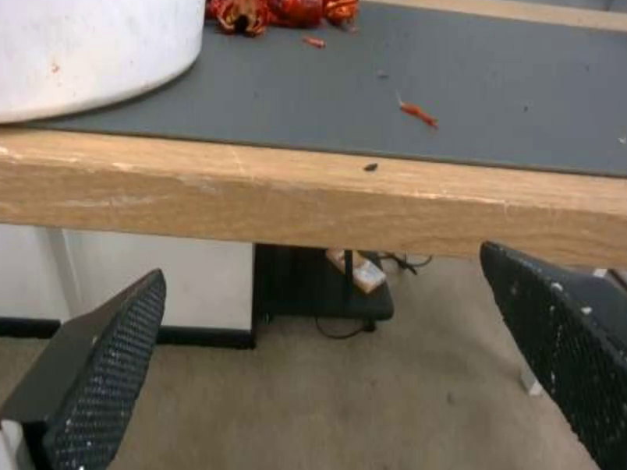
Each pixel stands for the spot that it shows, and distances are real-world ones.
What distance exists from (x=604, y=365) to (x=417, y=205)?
79 mm

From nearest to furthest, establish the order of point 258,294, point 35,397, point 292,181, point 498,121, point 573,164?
point 35,397
point 292,181
point 573,164
point 498,121
point 258,294

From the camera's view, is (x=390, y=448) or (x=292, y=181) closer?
(x=292, y=181)

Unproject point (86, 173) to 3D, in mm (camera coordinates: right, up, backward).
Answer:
(-83, 17, -132)

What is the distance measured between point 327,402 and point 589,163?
91.0cm

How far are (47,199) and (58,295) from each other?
0.88 m

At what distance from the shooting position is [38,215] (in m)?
0.14

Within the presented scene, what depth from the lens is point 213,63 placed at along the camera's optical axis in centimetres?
22.4

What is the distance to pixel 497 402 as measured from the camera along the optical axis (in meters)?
1.09

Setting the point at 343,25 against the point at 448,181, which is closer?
the point at 448,181

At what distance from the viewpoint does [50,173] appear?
131 millimetres

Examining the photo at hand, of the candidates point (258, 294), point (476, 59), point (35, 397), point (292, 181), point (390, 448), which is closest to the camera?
point (35, 397)

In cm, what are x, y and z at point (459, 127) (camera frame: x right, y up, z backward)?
(7.3, 4.1, -19.5)

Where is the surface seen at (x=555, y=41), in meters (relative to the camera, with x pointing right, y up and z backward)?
(0.258, 0.155, -0.418)

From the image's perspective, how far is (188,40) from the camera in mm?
190

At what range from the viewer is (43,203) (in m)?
0.14

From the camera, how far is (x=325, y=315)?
3.742 feet

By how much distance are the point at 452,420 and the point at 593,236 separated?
0.98m

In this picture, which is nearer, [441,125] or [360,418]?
[441,125]

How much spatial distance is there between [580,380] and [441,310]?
1315 millimetres

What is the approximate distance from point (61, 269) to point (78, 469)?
0.94m

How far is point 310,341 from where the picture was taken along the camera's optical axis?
1149 mm

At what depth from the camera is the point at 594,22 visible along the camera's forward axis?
0.65m
